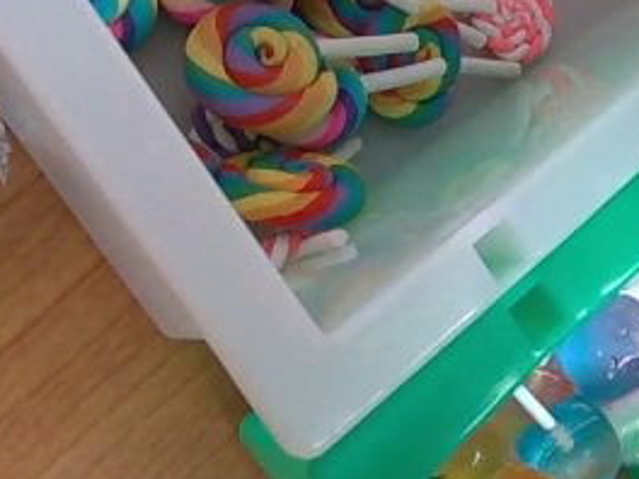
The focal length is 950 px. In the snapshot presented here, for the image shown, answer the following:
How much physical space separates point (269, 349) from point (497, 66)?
0.392 feet

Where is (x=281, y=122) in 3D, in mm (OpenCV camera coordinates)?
(-6, -21, 171)

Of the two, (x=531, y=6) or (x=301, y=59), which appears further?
(x=531, y=6)

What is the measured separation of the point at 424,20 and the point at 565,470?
9.4 centimetres

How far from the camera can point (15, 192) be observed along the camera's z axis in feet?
0.570

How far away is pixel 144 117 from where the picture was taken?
0.104 meters

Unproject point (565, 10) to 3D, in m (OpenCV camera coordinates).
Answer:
(0.059, -0.055, 0.220)

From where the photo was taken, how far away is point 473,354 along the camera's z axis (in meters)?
0.117

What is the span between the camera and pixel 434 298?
115 millimetres

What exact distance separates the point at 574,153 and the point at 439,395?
37mm

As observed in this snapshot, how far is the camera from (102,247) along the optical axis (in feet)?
0.581

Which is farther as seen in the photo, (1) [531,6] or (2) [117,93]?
(1) [531,6]

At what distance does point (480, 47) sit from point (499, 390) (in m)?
0.107

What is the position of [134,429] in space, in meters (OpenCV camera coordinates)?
(-0.032, 0.034, 0.178)

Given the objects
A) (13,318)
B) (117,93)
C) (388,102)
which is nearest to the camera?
(117,93)

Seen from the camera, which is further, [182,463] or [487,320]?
[182,463]

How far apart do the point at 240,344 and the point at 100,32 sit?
0.036m

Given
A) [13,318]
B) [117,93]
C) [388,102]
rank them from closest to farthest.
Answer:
[117,93], [13,318], [388,102]

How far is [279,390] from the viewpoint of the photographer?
10.7cm

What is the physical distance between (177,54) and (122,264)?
42 millimetres

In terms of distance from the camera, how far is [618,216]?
0.416ft

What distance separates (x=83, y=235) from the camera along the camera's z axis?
6.99 inches

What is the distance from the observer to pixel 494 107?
0.661 feet
